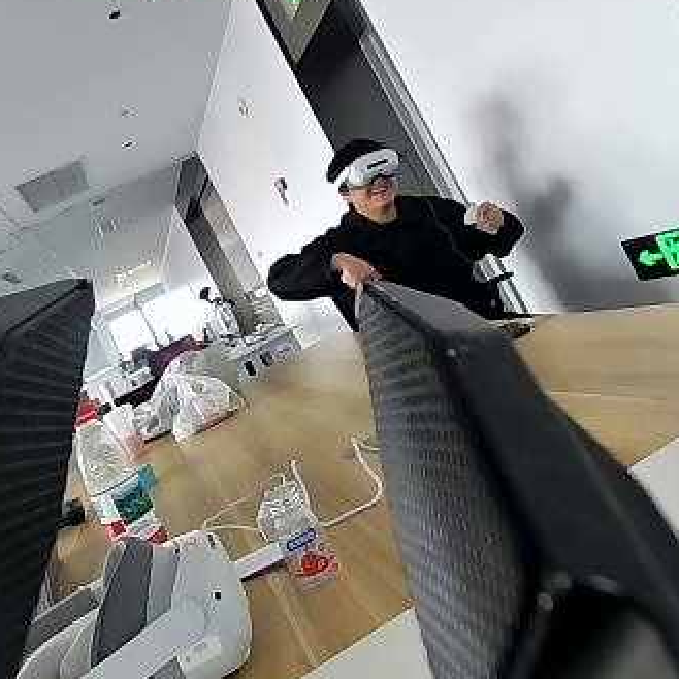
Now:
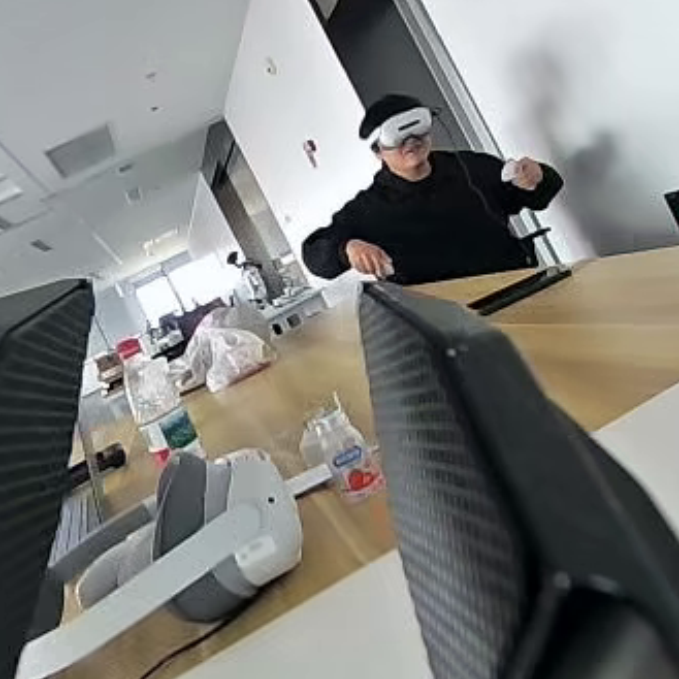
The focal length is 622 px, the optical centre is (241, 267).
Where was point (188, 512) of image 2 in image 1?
[131, 610]
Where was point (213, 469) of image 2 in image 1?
[160, 556]
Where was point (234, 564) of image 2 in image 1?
[177, 668]
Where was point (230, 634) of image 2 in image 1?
out of view
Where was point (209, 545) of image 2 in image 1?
[151, 648]
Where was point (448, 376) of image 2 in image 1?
on the gripper
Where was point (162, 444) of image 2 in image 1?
[114, 516]
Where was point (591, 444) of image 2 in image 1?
on the gripper
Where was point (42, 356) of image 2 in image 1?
on the gripper
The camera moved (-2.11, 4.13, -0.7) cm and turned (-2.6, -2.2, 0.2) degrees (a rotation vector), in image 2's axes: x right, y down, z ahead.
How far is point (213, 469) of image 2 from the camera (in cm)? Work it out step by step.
In image 1: (160, 556)
Lens distortion: small
Without the rotation = (160, 556) rotated by (2.6, 2.2, -0.2) degrees = (186, 521)
Parallax in y = 521 - 469 = 52 px
Pixels from centre = 521 - 267 = 254 px
Depth = (focal length * move down - pixels from centre * move ahead) / parallax = (622 * 4.13 - 254 * (-0.7)) / 52 = (2568.86 - (-177.8)) / 52 = 2746.66 / 52 = 52.8 cm
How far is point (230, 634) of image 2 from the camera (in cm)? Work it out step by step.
In image 1: out of view, so can't triangulate
Depth by eye ~ 45.5 cm
